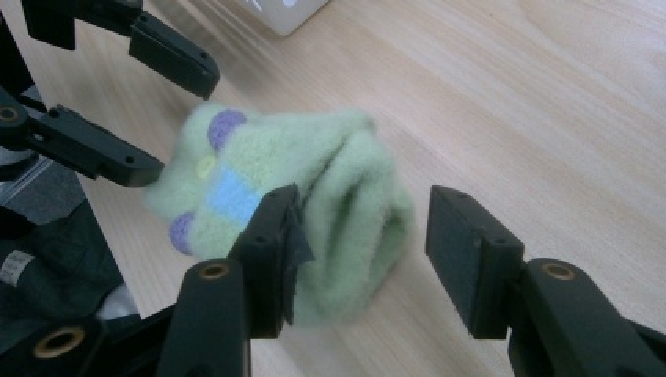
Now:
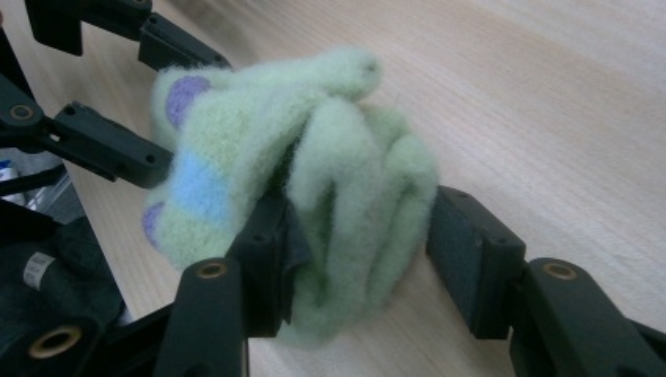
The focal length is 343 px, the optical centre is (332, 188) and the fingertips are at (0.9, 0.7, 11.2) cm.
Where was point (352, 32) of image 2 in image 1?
[347, 88]
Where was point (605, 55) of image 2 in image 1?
[532, 133]
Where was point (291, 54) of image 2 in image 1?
[295, 99]
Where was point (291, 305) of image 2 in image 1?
[292, 306]
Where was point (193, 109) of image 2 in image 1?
[234, 136]
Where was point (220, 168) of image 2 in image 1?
[252, 183]
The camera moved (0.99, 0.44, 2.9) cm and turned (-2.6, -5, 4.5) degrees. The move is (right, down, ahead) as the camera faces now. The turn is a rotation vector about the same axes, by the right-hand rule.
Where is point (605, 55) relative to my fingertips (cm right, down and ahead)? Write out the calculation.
Match in image 1: (532, 133)
Lens distortion: small
Corrected for the turn = (532, 133) rotated by (2.6, 5, -4.5) degrees = (571, 95)
Parallax in y = 95 - 55 = 40 px
Pixels from centre = 95 - 188 = -93 px
Depth = (focal length * move down - pixels from centre * move ahead) / parallax = (343 * 0.44 - (-93) * 2.9) / 40 = (150.92 - (-269.7)) / 40 = 420.62 / 40 = 10.5 cm
Right of the camera = (x - centre x) * depth / focal length = (605 - 332) * 10.5 / 343 = 8.4 cm
Down from the camera = (y - centre y) * depth / focal length = (55 - 188) * 10.5 / 343 = -4.1 cm
From the fingertips = (right, down, depth) - fingertips = (8.4, -4.1, 10.5) - (0.9, 0.7, 11.2) = (7.5, -4.8, -0.7) cm
Between the fingers? no
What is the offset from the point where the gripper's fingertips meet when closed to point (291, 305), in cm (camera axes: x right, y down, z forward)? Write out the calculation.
Match in image 1: (292, 306)
Lens distortion: small
Corrected for the turn = (292, 306) rotated by (2.6, 5, -4.5) degrees = (331, 290)
Parallax in x = 331 - 291 = 40 px
Pixels from centre = 331 - 332 = -1 px
Depth = (focal length * move right - pixels from centre * move ahead) / parallax = (343 * 0.99 - (-1) * 2.9) / 40 = (339.57 - (-2.9)) / 40 = 342.47 / 40 = 8.6 cm
Right of the camera = (x - centre x) * depth / focal length = (291 - 332) * 8.6 / 343 = -1.0 cm
Down from the camera = (y - centre y) * depth / focal length = (305 - 188) * 8.6 / 343 = 2.9 cm
From the fingertips = (right, down, depth) - fingertips = (-1.0, 2.9, 8.6) - (0.9, 0.7, 11.2) = (-1.9, 2.2, -2.6) cm
Between the fingers? maybe
